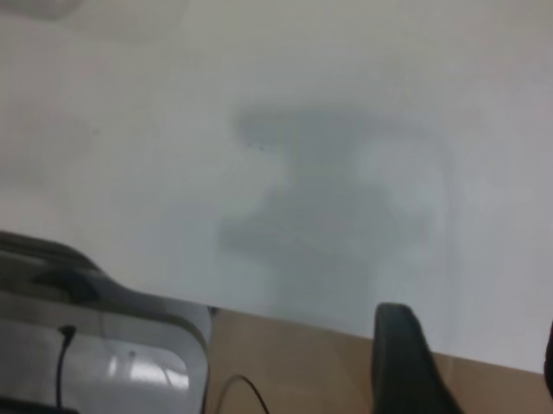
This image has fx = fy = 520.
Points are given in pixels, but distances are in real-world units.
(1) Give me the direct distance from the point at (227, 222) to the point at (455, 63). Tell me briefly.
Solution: Somewhere around 20.8 centimeters.
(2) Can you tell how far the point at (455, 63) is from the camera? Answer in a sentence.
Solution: The point at (455, 63) sits about 39.4 centimeters away.
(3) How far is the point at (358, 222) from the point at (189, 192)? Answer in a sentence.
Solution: My estimate is 13.1 centimeters.
